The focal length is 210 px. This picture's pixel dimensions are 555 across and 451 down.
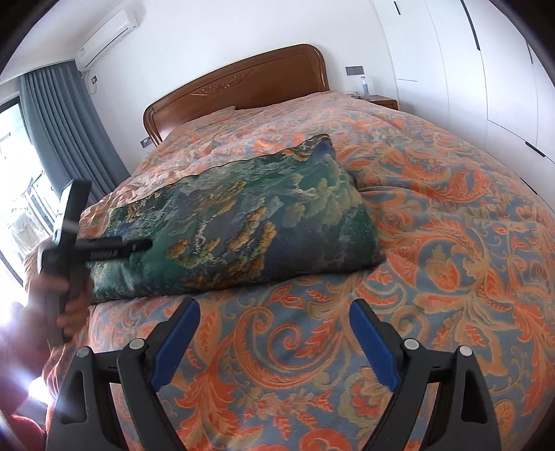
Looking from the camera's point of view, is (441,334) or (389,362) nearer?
(389,362)

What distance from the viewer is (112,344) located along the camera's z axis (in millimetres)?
187

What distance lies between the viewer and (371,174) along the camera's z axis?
0.325m

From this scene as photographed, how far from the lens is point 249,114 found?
5.124ft

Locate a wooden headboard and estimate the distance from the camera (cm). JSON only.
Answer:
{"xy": [243, 83], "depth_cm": 168.0}

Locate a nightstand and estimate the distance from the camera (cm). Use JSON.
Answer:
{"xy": [383, 101], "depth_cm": 142.1}

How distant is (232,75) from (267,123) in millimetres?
1208

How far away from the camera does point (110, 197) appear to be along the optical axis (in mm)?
1070

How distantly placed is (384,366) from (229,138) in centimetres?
117.5

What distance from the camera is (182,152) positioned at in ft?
3.891

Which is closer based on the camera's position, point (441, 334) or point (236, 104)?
point (441, 334)

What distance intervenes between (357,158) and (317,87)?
189.4 centimetres

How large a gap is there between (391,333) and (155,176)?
3.819ft

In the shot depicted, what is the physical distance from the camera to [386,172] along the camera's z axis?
1.040ft

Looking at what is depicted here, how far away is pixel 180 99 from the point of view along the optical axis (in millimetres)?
1756

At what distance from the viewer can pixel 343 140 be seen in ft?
1.553

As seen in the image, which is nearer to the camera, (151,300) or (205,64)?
(151,300)

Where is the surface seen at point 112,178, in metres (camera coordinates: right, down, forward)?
(-2.156, -0.810, 2.100)

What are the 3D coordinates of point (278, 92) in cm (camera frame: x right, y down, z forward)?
(2.2, -145.5, 173.4)
